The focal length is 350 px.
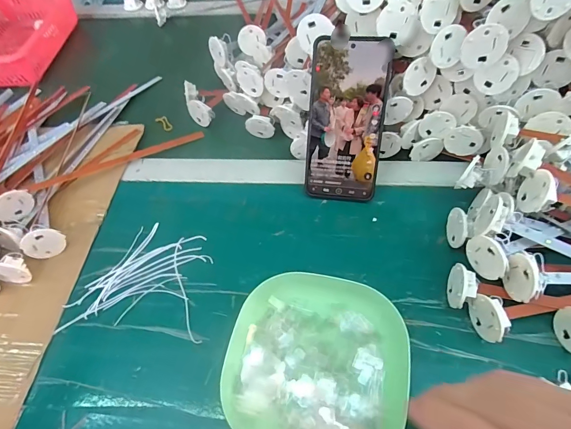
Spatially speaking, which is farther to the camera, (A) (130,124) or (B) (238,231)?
(A) (130,124)

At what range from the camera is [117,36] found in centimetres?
69.6

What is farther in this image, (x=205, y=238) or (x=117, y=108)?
(x=117, y=108)

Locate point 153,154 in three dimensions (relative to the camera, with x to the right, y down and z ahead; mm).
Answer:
(-175, -79, 460)

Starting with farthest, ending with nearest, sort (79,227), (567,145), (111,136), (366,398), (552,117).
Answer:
(111,136)
(79,227)
(552,117)
(567,145)
(366,398)

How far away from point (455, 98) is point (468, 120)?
0.029 meters

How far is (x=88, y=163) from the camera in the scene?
454 mm

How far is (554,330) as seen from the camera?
0.987ft

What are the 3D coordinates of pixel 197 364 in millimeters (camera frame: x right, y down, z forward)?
(-79, 134, 312)

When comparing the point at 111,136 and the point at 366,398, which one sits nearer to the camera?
the point at 366,398

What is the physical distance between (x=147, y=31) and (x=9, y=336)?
604 mm

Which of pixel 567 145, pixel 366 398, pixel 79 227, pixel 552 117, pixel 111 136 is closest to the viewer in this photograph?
pixel 366 398

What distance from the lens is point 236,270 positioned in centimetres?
35.7

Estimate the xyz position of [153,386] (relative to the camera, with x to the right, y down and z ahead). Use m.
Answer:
(-0.116, 0.151, 0.305)

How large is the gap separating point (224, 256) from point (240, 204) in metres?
0.067

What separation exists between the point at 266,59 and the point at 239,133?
101 millimetres

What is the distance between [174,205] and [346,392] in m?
0.267

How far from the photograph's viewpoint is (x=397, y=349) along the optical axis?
296mm

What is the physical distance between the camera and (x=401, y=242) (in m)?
0.362

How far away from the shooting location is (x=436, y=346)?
306mm

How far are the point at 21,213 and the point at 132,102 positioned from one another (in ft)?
0.773

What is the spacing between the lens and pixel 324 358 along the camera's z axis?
301mm

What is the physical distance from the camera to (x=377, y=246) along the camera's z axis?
0.362 meters
